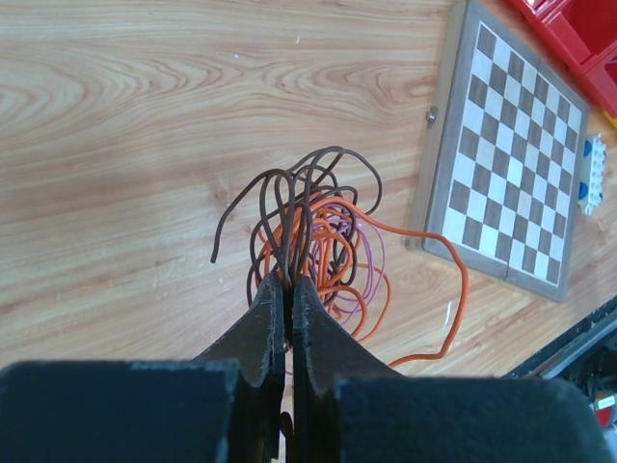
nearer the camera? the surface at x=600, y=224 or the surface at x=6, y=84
The surface at x=6, y=84
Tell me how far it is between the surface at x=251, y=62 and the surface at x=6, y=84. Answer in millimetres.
173 millimeters
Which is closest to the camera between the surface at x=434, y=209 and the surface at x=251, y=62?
The surface at x=251, y=62
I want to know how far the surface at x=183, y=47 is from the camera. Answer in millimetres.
306 millimeters
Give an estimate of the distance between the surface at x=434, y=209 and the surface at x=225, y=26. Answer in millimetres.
256 millimeters
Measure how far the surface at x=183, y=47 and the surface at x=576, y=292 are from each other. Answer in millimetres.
640 millimeters
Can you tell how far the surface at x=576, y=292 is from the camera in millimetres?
638 millimeters
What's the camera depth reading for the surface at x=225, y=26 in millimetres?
325 millimeters
